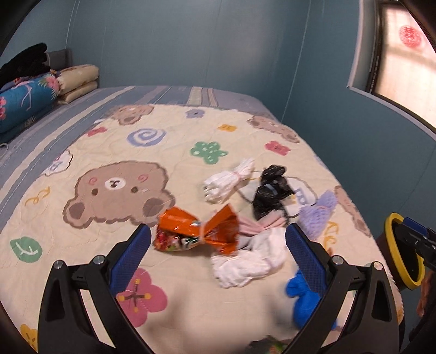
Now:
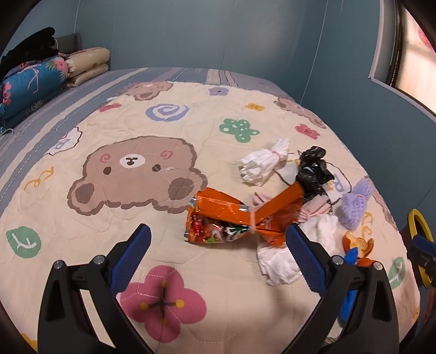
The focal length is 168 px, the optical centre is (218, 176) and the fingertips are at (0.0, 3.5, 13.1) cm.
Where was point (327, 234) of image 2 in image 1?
[278, 244]
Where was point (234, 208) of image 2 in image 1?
[187, 223]
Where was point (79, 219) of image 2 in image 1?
[73, 232]
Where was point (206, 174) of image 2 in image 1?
[174, 194]
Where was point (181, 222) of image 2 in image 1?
[152, 234]
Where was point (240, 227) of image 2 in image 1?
[192, 238]
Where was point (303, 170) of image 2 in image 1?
[262, 188]
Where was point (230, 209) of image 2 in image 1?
[183, 224]
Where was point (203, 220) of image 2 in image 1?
[166, 232]
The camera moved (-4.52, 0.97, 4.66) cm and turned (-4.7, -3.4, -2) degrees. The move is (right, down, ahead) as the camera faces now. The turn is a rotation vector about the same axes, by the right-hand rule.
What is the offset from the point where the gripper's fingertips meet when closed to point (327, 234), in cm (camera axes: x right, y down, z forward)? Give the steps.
In image 1: (278, 244)
Lens distortion: too large to triangulate
Depth by eye ≈ 17.8 cm
Right of the camera ≈ 14.3 cm
Down from the camera ≈ 7.6 cm
From the fingertips = (right, down, depth) - fingertips = (14.3, 7.6, 17.8) - (0.0, 3.5, 13.1) = (14.3, 4.1, 4.7) cm
Between the fingers? no
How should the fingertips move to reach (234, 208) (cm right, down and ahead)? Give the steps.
In image 1: (187, 223)
Lens distortion: small
With the camera's turn undone = (187, 223) rotated by (4.7, 3.4, 2) degrees = (196, 207)
Parallax in x = 196 - 234 = -38 px
Pixels from centre = 196 - 218 = -22 px
Depth = (focal length · move right - pixels from centre · move ahead) / parallax = (168 · (-4.52) - (-22) · 4.66) / (-38) = (-759.36 - (-102.52)) / (-38) = -656.84 / (-38) = 17.3 cm
Right of the camera = (x - centre x) · depth / focal length = (234 - 218) · 17.3 / 168 = 1.6 cm
Down from the camera = (y - centre y) · depth / focal length = (208 - 176) · 17.3 / 168 = 3.3 cm
From the fingertips = (right, down, depth) - fingertips = (1.6, 3.3, 17.3) - (0.0, 3.5, 13.1) = (1.6, -0.2, 4.2) cm
Between the fingers? no
